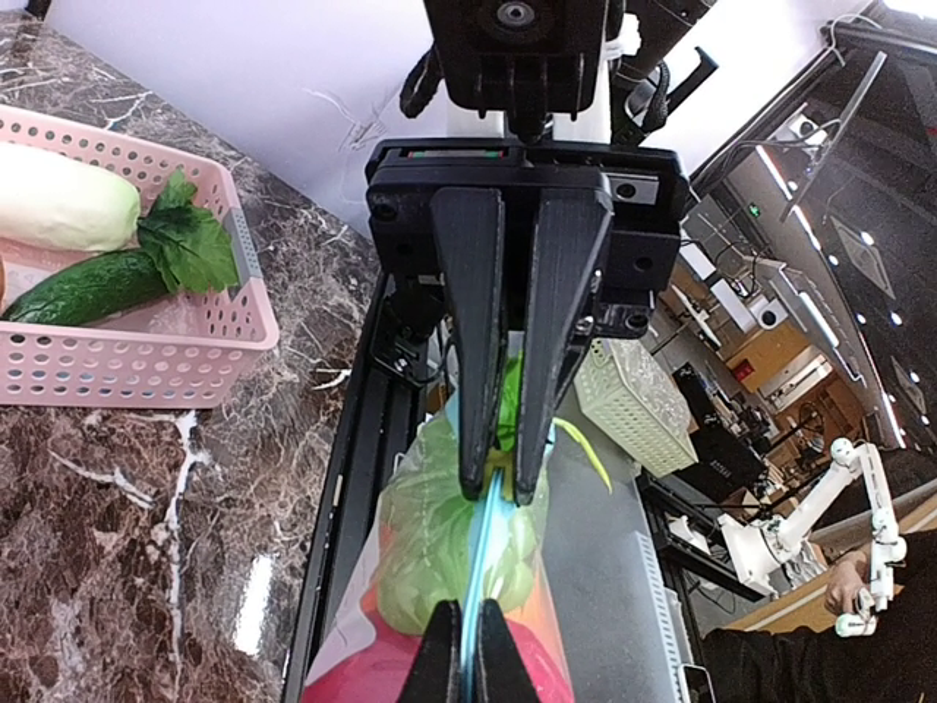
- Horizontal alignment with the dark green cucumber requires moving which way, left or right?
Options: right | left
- left
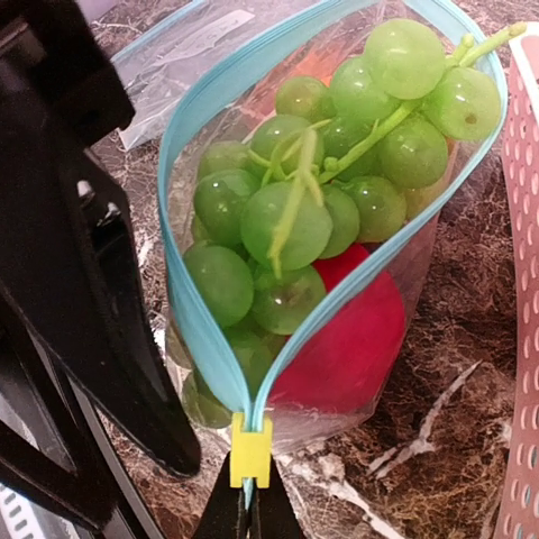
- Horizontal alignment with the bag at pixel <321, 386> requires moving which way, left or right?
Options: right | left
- right
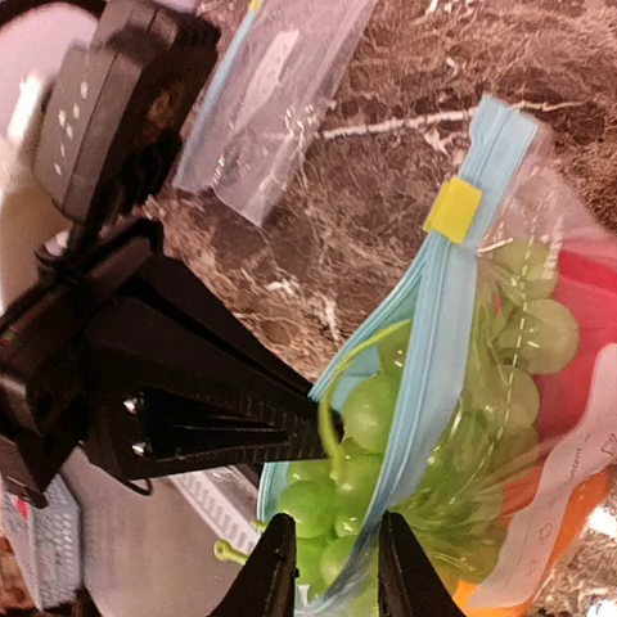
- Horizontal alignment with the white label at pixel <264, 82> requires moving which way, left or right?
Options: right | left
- left
